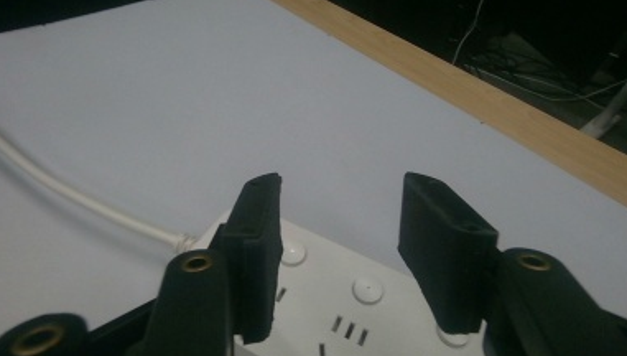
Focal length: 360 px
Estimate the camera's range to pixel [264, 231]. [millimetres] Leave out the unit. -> 74
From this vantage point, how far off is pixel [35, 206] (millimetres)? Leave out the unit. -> 224
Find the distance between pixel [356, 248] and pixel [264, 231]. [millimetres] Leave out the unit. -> 158
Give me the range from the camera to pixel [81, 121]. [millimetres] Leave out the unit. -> 281
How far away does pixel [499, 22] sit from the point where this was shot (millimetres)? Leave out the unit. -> 1602
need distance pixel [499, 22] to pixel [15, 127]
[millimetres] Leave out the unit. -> 1819
